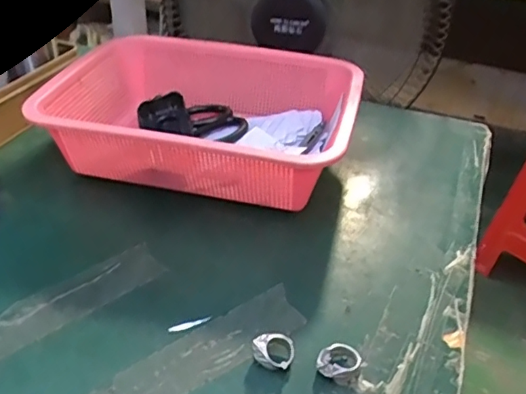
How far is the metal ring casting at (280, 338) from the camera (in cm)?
36.1
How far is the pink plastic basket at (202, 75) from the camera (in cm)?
55.4
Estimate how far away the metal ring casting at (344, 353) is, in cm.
35.9
